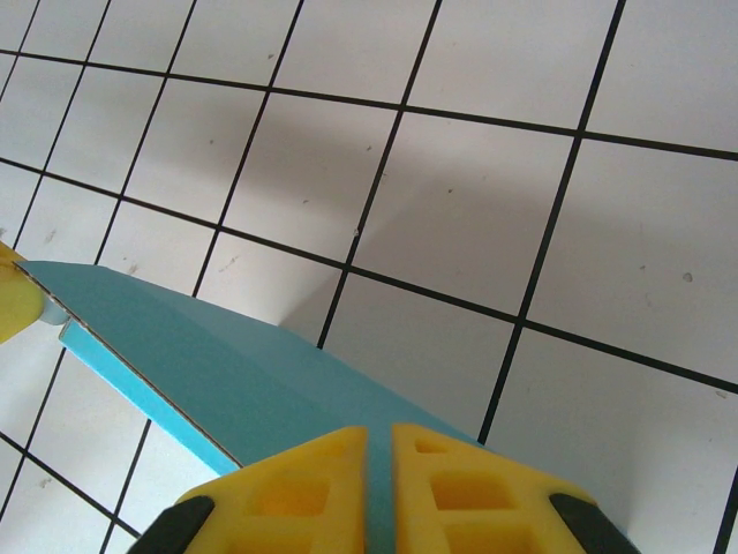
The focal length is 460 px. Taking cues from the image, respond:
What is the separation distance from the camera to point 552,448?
210 millimetres

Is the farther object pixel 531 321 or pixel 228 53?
pixel 228 53

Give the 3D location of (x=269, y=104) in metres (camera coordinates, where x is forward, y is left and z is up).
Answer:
(0.306, 0.067, 0.119)

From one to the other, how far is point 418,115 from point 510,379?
15.5 cm

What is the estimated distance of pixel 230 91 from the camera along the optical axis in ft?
1.053

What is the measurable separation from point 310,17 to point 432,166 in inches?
5.73

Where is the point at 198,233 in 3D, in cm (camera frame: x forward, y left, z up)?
(30.8, 11.5, 3.3)

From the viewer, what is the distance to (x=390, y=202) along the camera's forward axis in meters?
0.261

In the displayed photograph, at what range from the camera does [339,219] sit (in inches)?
10.67

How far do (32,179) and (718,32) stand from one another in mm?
485

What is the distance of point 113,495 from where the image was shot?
29.6 cm

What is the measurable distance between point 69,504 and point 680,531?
358 millimetres

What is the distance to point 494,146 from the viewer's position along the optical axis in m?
0.245

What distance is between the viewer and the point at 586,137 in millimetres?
228

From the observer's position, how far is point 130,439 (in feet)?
0.980

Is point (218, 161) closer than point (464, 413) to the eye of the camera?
No

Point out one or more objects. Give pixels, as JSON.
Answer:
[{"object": "paper box", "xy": [232, 359]}]

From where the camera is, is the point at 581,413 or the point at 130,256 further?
the point at 130,256
